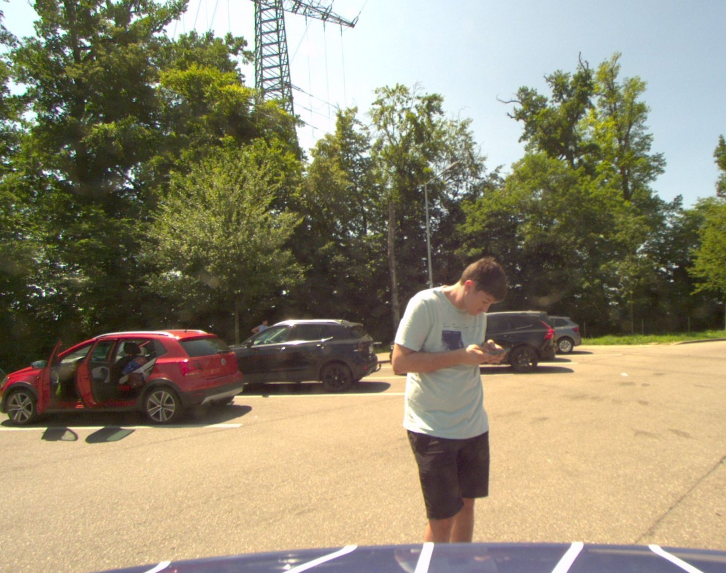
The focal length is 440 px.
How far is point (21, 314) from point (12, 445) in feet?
56.7

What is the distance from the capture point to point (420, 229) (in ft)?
94.1

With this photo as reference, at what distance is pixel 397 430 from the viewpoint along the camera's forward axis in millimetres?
1993

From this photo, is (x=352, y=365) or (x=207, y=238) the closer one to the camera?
(x=352, y=365)

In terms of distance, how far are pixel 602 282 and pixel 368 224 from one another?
54.2ft

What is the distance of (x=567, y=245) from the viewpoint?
25.2 metres

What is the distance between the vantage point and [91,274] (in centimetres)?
2370

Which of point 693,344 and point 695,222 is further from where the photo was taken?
point 695,222

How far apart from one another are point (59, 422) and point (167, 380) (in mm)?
2052

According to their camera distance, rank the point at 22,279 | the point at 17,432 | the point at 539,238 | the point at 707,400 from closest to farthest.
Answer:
the point at 707,400 → the point at 17,432 → the point at 22,279 → the point at 539,238

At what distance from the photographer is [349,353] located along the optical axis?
9621mm

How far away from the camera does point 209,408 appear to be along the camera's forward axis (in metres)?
7.43

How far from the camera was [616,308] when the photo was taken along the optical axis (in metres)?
29.7

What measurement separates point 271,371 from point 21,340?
1658 centimetres

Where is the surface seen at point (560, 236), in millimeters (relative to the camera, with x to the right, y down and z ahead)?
(12230, -3090, 25635)

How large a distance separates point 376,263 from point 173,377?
18647mm

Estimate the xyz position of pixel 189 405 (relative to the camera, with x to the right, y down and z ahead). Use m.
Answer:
(-2.61, 1.88, 7.21)

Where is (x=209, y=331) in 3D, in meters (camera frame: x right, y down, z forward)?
(-7.36, 2.30, 23.25)

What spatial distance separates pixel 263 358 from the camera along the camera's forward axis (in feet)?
32.5

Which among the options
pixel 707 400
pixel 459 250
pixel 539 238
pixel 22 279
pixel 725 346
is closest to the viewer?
pixel 707 400

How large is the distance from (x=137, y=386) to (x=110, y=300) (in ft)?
51.9

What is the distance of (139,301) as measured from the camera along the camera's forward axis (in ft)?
72.3
